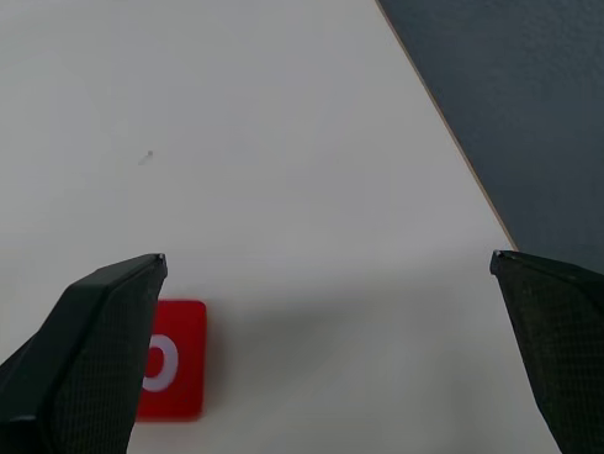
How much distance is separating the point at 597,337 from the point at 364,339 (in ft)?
0.246

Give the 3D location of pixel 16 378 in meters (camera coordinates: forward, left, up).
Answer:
(0.059, 0.036, -0.019)

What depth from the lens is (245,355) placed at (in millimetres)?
136

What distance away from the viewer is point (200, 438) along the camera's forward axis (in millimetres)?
121

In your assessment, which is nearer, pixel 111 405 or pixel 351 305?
pixel 111 405

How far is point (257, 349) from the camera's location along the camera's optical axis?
5.41 inches

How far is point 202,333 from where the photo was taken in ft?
0.409

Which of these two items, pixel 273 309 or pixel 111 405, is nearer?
pixel 111 405

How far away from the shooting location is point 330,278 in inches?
6.01

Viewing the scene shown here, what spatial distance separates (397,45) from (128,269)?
184mm

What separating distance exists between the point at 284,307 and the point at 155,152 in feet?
0.235

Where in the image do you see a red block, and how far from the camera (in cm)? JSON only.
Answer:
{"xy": [176, 360], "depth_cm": 12.1}

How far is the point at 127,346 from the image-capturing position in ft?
0.261

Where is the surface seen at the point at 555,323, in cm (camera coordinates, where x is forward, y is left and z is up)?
(8.3, -4.2, -1.6)

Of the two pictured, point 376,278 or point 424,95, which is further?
point 424,95

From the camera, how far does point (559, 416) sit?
0.082 meters

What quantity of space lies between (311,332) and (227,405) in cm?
3.1

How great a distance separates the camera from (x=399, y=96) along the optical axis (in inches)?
8.26
